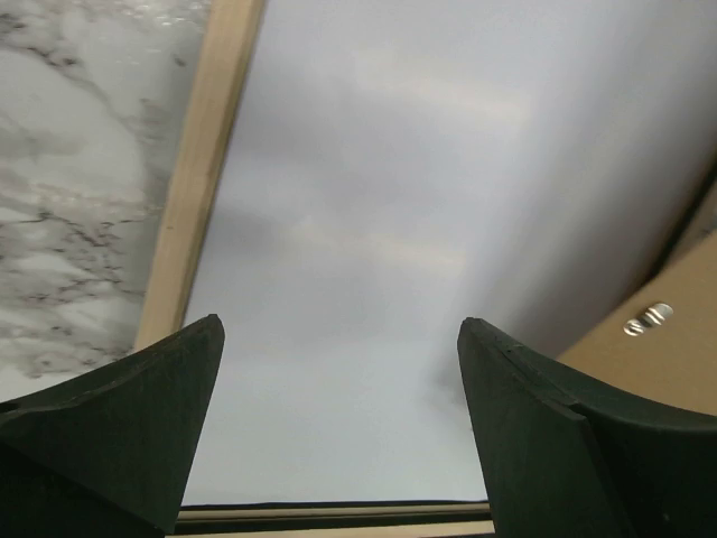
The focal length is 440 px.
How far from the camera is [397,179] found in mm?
239

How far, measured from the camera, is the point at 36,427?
6.4cm

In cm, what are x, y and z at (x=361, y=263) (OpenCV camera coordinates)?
(0.0, -0.6, 25.3)

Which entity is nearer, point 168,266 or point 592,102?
point 168,266

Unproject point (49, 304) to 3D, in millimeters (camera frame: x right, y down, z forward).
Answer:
(-151, 14, 210)

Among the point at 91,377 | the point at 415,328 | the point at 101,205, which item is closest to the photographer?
the point at 91,377

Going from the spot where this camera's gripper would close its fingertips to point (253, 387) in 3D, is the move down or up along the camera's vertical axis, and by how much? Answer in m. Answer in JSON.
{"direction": "down", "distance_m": 0.050}

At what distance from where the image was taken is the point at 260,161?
213 mm

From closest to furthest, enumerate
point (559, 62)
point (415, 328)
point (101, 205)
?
point (101, 205) → point (559, 62) → point (415, 328)

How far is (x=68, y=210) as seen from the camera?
0.643 ft

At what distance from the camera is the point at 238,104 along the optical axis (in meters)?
0.199

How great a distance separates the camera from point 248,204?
219 millimetres

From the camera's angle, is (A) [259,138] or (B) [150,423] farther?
(A) [259,138]

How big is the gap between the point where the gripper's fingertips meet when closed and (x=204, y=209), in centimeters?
10.1

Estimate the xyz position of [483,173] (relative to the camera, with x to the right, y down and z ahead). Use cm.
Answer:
(7.0, -5.8, 25.3)

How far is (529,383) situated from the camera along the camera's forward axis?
90mm

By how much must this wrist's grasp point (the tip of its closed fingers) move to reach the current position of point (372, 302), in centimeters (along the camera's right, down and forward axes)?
(1.3, -0.2, 11.7)

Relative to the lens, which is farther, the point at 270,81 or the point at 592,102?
the point at 592,102

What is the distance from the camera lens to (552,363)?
0.100 m

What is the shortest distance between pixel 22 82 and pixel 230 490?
0.842 feet

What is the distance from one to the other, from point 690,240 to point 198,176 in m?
0.326

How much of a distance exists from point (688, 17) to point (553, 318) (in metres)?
0.200

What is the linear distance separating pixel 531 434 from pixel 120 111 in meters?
0.198

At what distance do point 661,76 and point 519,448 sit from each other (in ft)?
0.899

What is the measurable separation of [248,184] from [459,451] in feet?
0.878

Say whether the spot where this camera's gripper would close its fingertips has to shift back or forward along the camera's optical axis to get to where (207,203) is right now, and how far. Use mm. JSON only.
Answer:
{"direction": "forward", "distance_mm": 57}

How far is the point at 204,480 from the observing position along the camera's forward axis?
0.930ft
